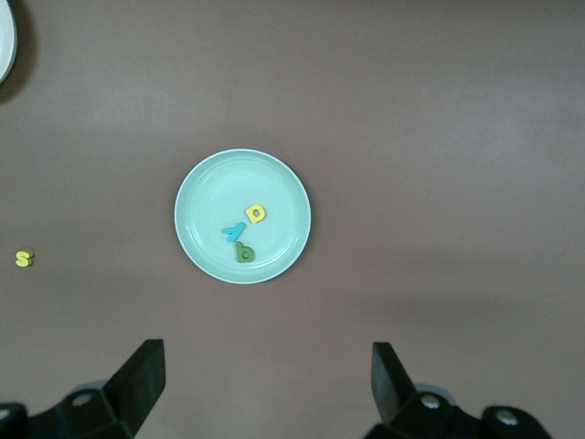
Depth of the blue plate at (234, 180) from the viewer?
52.5 cm.
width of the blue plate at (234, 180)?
19.7 cm.
